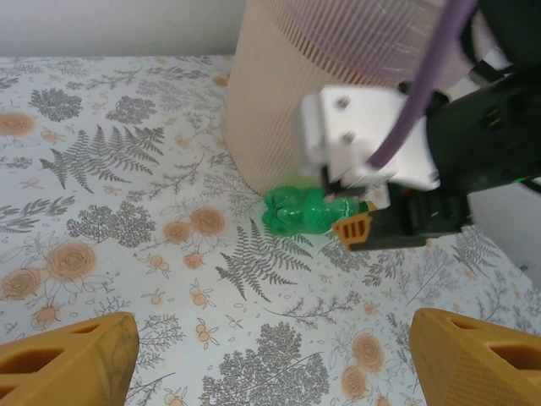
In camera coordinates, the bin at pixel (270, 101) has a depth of 0.362 meters.
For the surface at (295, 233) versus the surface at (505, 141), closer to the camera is the surface at (505, 141).
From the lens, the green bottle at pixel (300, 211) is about 0.398 meters away.
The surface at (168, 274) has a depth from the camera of 0.344 meters.
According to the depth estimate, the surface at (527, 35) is 0.136 meters from the camera.
